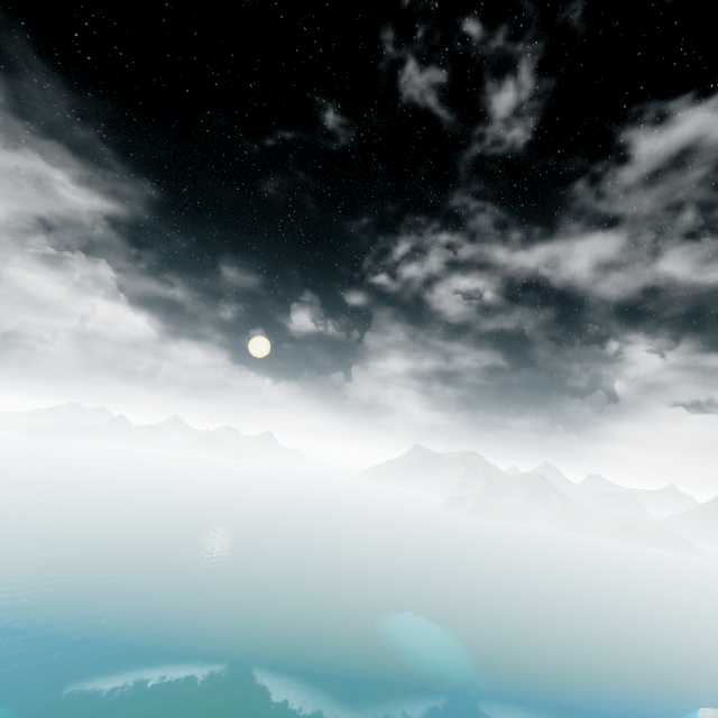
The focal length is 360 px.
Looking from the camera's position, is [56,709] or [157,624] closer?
[56,709]

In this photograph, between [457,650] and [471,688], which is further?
[457,650]

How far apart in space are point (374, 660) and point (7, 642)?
72744 mm

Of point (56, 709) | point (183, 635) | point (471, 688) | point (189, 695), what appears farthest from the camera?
point (183, 635)

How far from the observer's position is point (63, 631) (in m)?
73.1

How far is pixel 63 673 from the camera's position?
62781mm

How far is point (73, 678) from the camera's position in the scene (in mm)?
62312

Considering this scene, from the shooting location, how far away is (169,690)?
63.2 m

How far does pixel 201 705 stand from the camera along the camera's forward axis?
61.2 meters

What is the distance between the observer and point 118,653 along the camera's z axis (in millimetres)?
70688

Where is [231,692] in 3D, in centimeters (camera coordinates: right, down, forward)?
(-2263, 5933, 6381)

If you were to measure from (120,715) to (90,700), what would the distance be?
587cm

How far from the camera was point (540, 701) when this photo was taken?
71.9m

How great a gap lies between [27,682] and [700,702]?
131847 millimetres

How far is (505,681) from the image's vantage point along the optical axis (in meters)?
76.3

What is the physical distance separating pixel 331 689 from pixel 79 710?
41533mm

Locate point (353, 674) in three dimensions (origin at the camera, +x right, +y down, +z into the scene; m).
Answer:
(-1.08, 67.46, 76.69)

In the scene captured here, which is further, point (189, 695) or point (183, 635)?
point (183, 635)

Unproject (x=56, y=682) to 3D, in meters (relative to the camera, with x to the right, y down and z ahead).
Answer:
(-51.14, 54.74, 60.72)

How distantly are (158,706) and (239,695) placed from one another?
516 inches

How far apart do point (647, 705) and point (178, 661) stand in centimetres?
9343

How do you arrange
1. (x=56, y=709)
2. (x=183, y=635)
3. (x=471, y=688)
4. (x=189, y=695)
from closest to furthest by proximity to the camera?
(x=56, y=709)
(x=189, y=695)
(x=471, y=688)
(x=183, y=635)

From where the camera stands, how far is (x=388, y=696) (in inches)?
2704
